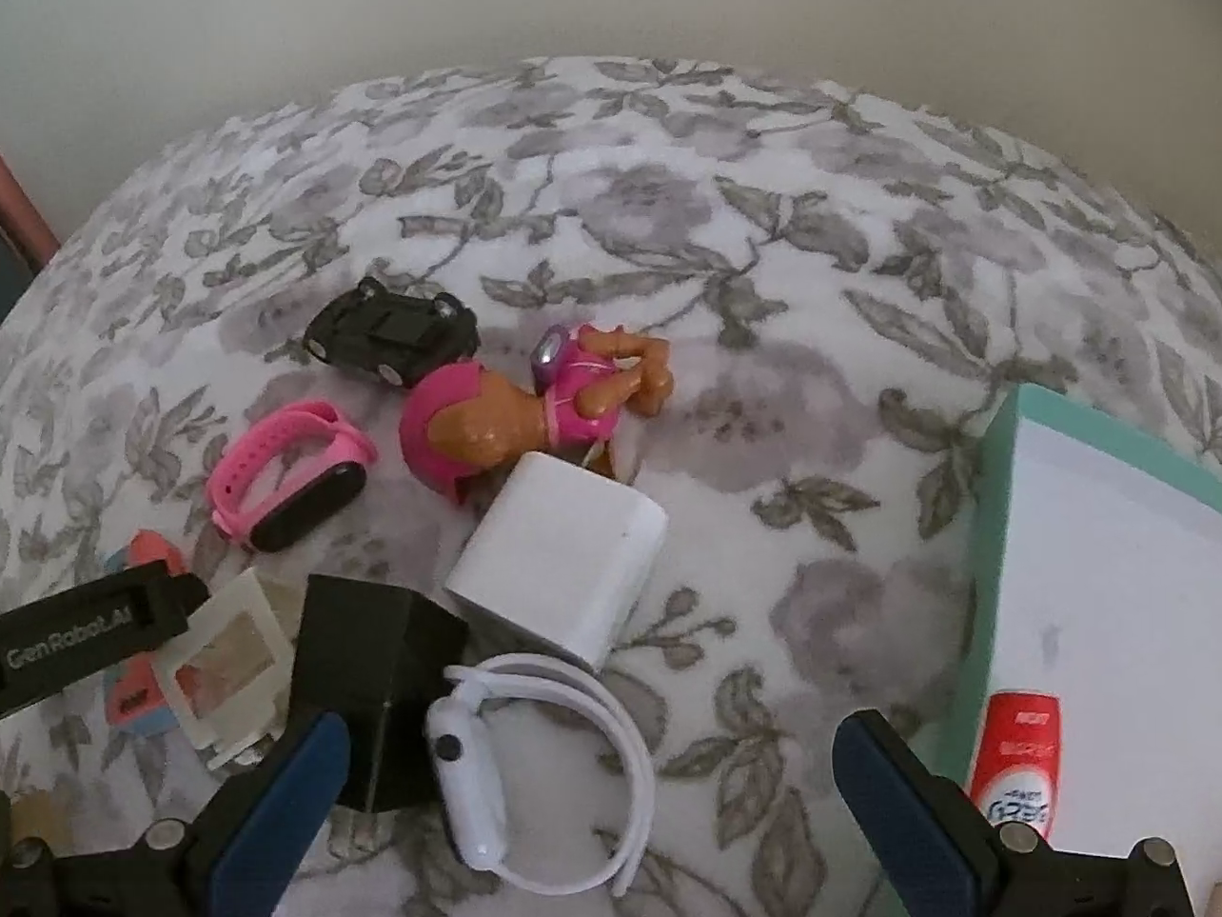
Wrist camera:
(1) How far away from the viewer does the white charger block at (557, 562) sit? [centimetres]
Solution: 13.7cm
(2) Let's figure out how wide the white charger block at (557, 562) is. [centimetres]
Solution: 4.2cm
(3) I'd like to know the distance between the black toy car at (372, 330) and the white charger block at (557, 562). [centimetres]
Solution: 11.2cm
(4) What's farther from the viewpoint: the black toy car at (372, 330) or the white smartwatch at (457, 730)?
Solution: the black toy car
